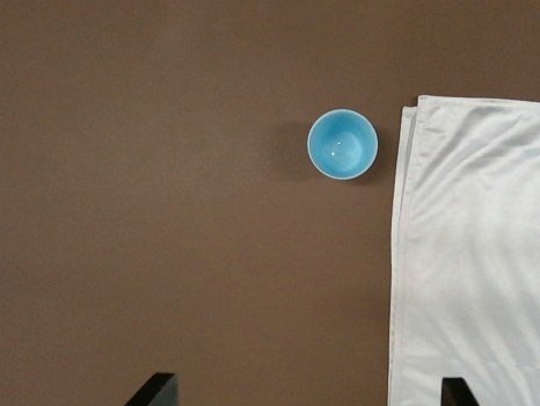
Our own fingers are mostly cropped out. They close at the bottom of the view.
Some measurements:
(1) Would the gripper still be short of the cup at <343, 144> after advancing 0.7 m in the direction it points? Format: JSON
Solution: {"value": false}
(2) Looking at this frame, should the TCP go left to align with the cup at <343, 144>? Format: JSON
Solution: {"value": false}
